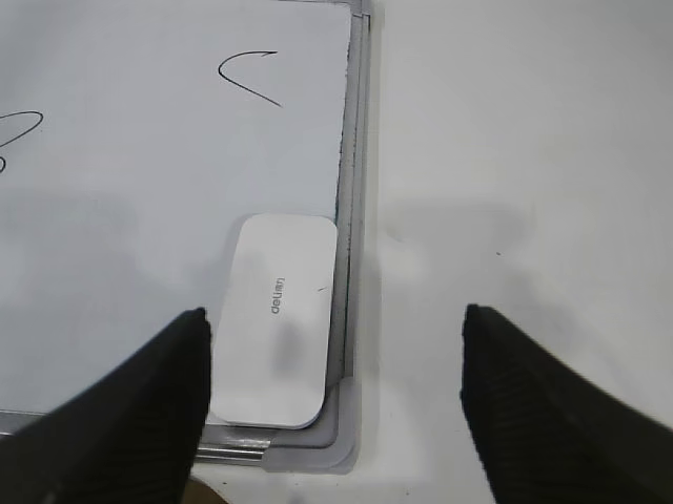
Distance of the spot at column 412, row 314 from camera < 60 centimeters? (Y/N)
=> Y.
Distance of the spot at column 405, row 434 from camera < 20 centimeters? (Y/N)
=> N.
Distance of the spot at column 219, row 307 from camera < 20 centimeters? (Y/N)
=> N.
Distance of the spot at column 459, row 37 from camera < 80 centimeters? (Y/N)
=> Y.
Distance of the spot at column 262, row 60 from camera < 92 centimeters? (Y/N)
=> Y.
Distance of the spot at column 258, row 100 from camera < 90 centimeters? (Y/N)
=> Y.
